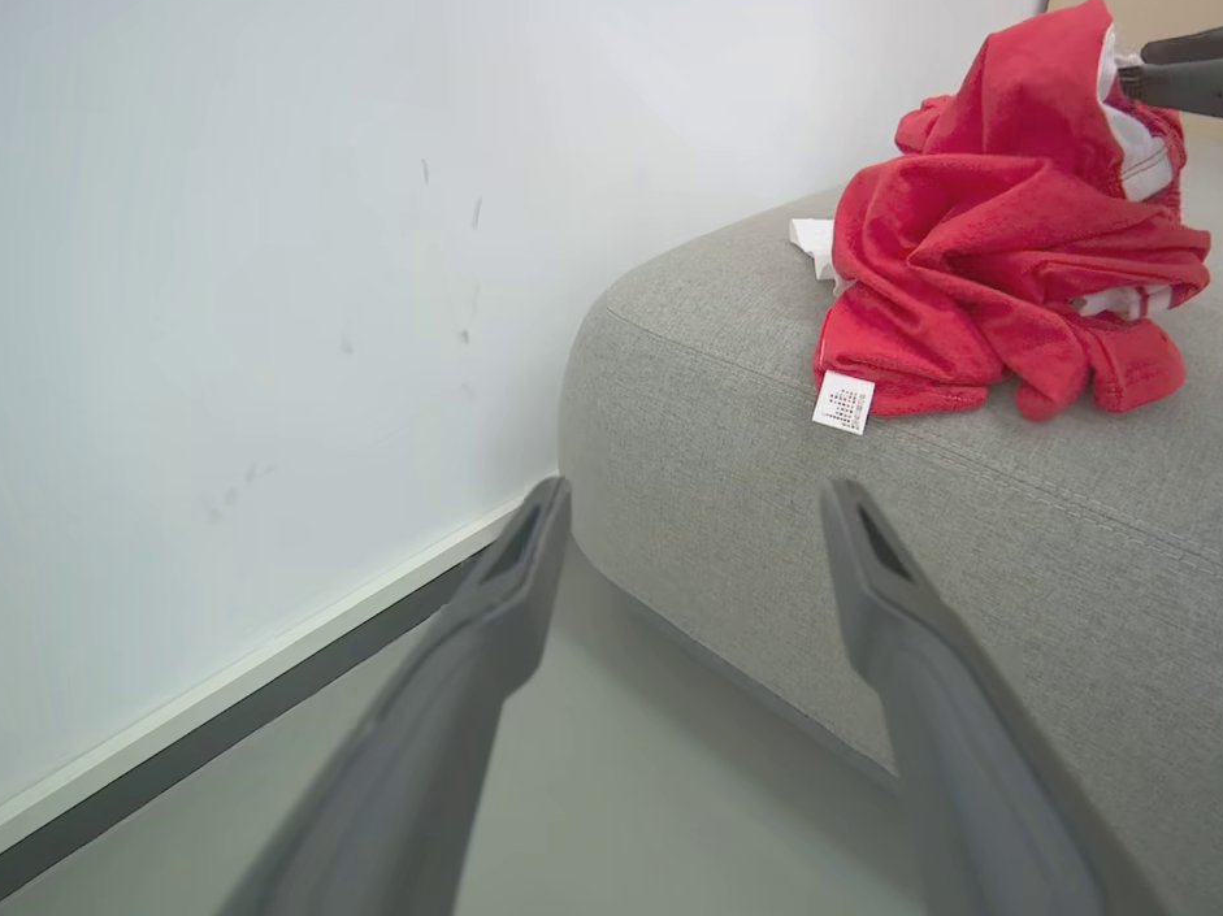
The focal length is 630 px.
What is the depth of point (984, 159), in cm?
29.7
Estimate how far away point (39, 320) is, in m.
0.308
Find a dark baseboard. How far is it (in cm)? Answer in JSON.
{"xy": [183, 747], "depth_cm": 45.2}
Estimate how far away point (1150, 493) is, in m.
0.282
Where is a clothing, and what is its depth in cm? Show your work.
Position in the image: (1002, 279)
Edges: (839, 203), (1181, 212)
Apparent span = √((1181 - 839)² + (212 - 203)²) = 342 px
Physical span ≈ 16.3 cm
Depth = focal length · physical span / apparent span = 630 · 16.3 / 342 = 30.0 cm
